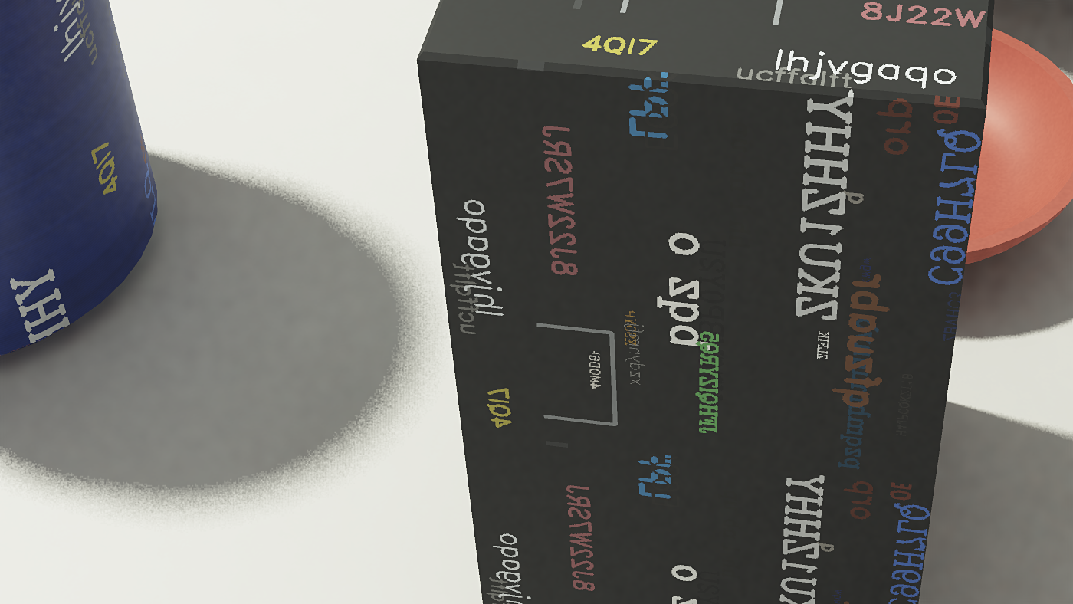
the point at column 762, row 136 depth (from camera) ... 25.6 cm.
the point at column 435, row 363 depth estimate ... 39.9 cm.
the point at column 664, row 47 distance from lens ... 25.6 cm.
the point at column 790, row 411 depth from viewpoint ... 29.2 cm.
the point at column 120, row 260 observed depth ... 40.9 cm.
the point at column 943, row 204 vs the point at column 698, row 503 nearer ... The point at column 943, row 204.
